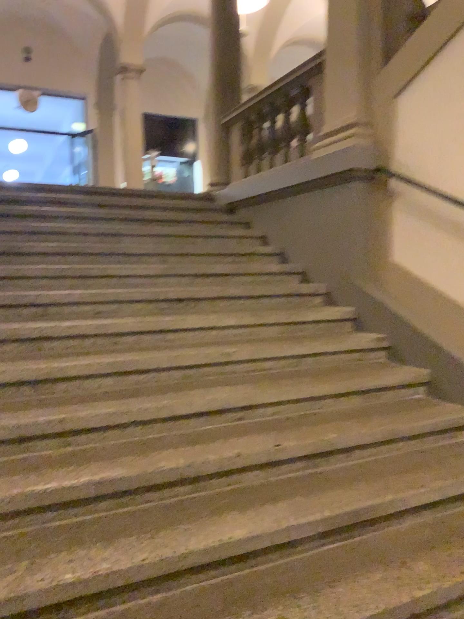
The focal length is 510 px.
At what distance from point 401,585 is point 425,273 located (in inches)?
74.5

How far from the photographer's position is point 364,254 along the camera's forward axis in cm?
358

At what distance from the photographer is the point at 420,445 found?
253 centimetres

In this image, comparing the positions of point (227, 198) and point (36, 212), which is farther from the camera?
point (227, 198)

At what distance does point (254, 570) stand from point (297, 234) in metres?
2.77

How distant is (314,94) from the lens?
13.6 feet

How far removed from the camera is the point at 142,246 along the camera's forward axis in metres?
4.01

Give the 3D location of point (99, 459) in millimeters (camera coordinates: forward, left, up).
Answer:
(2041, 523, -621)

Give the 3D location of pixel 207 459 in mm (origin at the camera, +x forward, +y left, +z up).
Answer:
(2113, 95, -643)

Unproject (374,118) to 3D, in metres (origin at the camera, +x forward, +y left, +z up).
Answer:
(3.47, -0.97, 1.24)

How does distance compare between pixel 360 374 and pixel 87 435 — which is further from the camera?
pixel 360 374

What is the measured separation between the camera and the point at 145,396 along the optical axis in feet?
8.05

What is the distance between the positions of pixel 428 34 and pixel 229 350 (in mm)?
2198

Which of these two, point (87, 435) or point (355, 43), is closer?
point (87, 435)

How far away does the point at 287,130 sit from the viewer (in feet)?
15.4

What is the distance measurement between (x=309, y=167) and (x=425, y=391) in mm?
1790

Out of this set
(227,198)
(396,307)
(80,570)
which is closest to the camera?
(80,570)

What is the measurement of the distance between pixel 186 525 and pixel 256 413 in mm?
790

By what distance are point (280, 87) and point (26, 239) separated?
8.79 ft

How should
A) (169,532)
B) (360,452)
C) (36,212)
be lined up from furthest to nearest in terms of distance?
(36,212) > (360,452) > (169,532)

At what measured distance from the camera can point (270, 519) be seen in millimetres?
1868

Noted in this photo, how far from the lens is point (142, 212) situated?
4812 mm

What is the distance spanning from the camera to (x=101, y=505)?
191 centimetres
